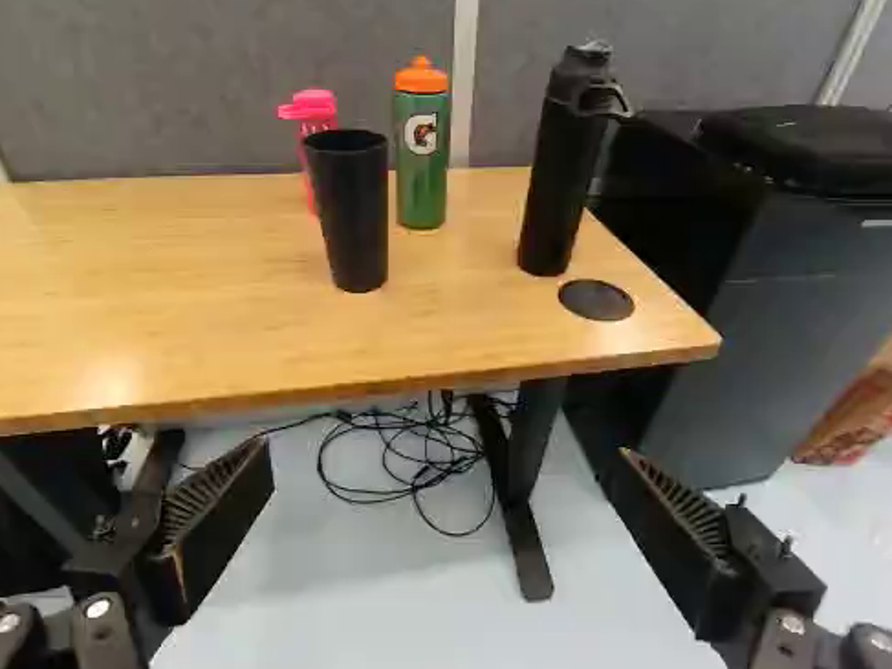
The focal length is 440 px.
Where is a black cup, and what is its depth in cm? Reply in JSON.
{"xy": [350, 211], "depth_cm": 46.9}
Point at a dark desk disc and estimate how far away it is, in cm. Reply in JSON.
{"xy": [594, 299], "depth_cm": 55.0}
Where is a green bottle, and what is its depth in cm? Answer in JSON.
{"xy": [420, 176], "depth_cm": 62.7}
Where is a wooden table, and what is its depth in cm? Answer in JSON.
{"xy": [116, 303], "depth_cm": 50.9}
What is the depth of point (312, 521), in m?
1.018
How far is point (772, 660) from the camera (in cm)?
9.4
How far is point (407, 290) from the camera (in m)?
0.553
